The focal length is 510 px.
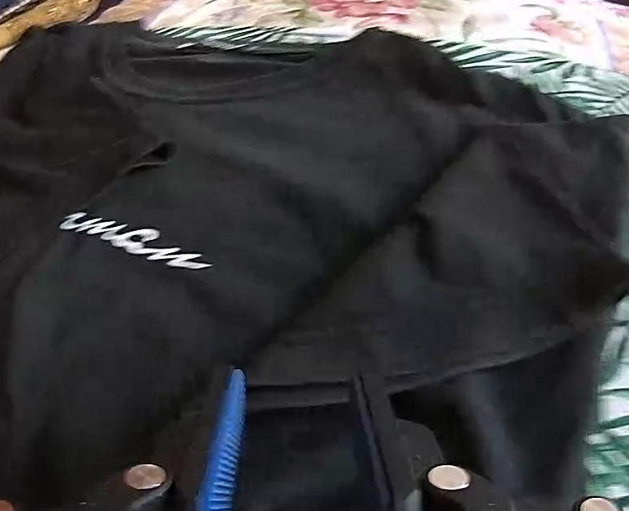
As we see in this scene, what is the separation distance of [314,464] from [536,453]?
0.068 m

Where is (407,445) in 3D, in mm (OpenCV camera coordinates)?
(17, 33, 86)

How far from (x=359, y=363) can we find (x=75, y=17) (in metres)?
0.432

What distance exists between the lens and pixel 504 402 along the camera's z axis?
15.0cm

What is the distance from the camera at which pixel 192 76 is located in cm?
31.0

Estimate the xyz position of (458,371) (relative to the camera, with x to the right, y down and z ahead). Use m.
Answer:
(0.045, 0.036, 0.154)

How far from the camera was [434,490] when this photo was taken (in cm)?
7.4

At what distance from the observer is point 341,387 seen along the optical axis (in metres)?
0.159

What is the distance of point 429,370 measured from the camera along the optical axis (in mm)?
155

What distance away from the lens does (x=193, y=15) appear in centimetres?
101.3

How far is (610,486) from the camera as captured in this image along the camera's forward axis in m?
0.133

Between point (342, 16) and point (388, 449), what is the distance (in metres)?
0.997

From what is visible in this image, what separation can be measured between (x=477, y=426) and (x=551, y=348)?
3.9 cm

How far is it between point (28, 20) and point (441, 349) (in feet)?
1.424

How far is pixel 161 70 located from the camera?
1.039ft

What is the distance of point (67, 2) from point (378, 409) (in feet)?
1.559

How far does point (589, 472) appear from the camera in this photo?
13.7 centimetres

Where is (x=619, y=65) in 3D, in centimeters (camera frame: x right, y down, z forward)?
(56.8, -35.2, 78.9)
